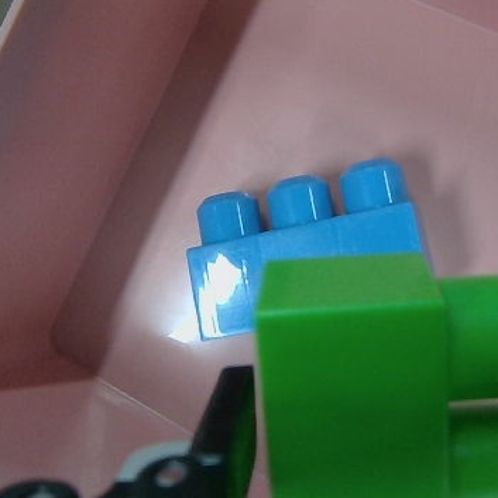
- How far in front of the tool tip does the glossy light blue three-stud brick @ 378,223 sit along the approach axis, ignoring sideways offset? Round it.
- Close to 9 centimetres.
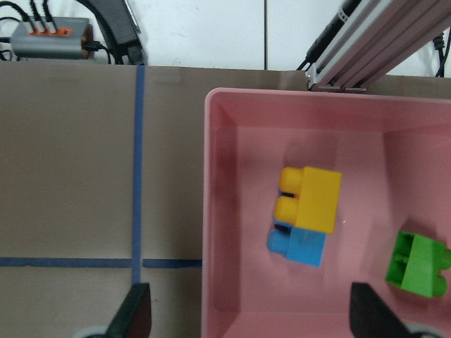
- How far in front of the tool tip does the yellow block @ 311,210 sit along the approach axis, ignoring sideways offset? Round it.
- Close to 16 centimetres.
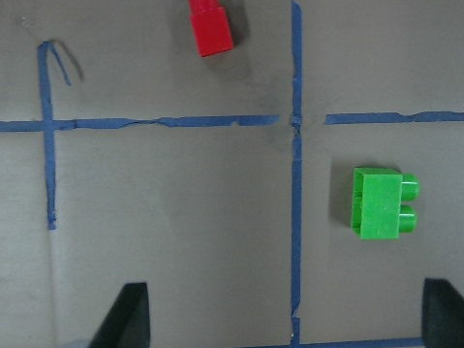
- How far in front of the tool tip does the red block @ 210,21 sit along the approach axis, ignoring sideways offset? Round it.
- Close to 25 centimetres.
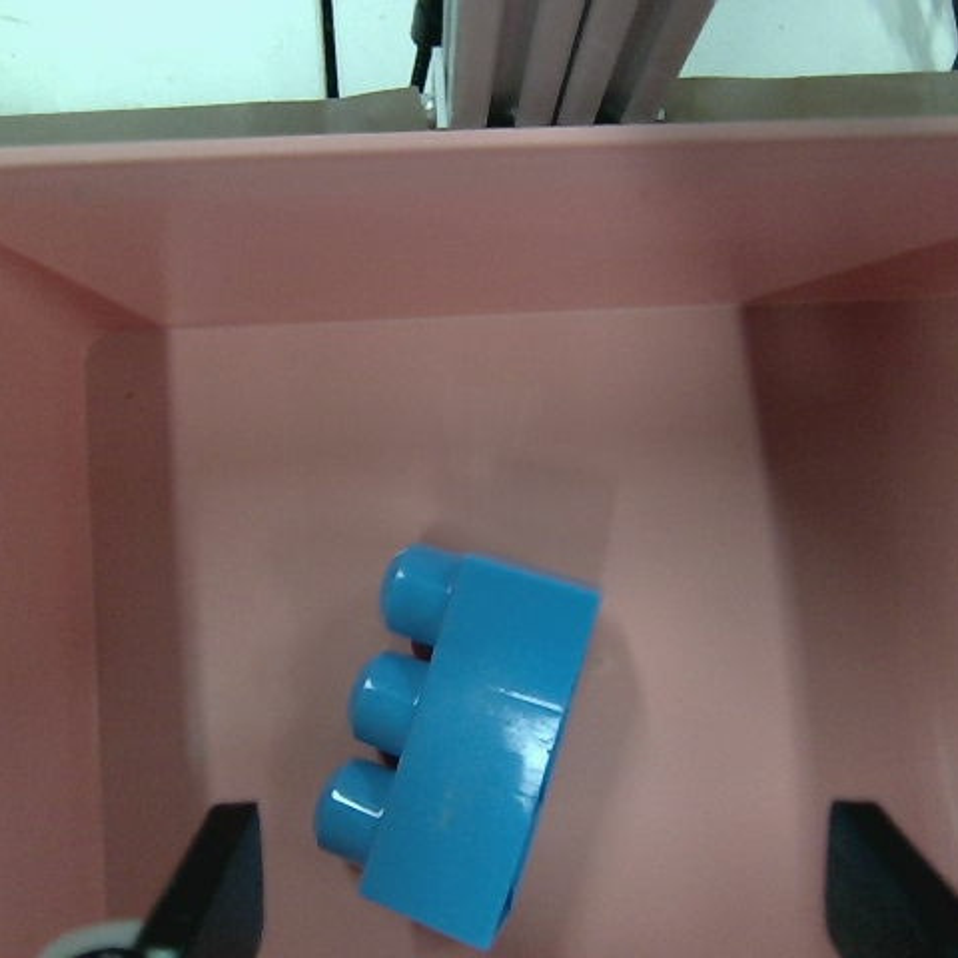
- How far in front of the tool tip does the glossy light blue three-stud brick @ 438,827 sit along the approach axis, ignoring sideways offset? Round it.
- Close to 7 centimetres.
